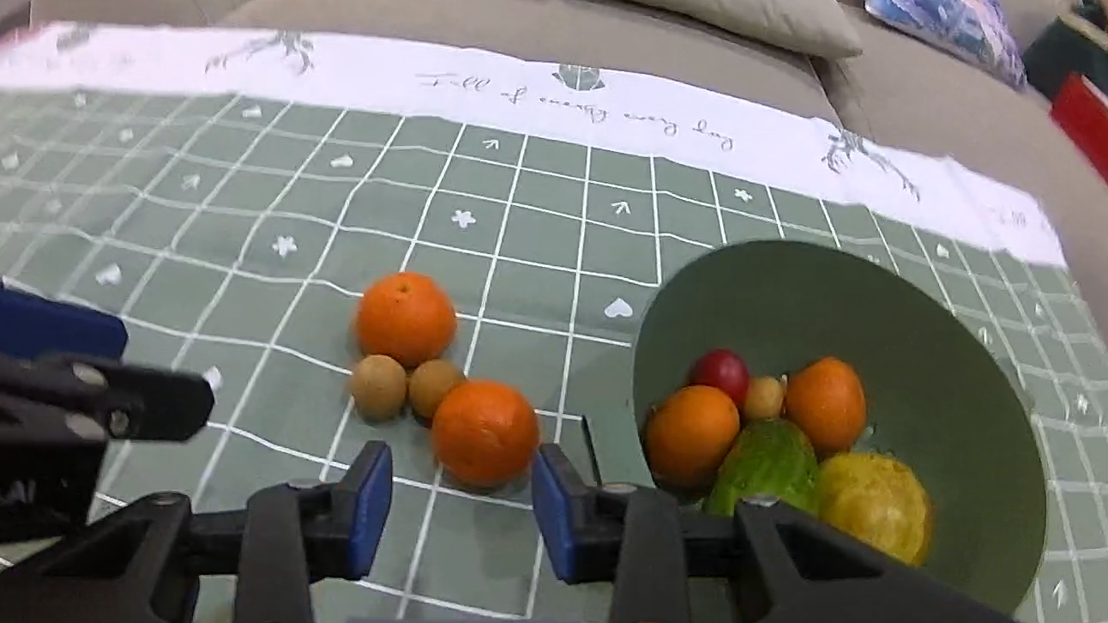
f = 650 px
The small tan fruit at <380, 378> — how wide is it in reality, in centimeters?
2.5

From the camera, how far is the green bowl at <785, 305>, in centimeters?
27.9

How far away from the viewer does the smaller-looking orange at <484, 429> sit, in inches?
9.6

